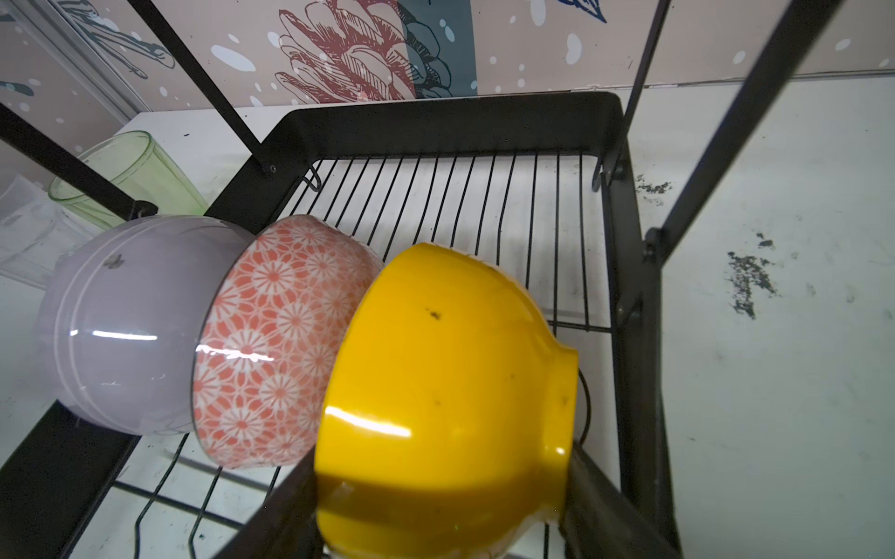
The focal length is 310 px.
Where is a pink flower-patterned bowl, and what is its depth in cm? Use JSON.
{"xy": [293, 288], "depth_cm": 11.8}
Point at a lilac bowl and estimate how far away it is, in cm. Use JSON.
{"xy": [128, 297], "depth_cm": 13.2}
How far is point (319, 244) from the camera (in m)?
0.134
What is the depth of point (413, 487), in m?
0.074
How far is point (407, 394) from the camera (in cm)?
7.7
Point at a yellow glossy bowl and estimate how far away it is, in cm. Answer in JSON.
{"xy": [445, 437], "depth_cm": 7.5}
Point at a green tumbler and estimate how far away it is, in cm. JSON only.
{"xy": [126, 150], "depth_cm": 28.9}
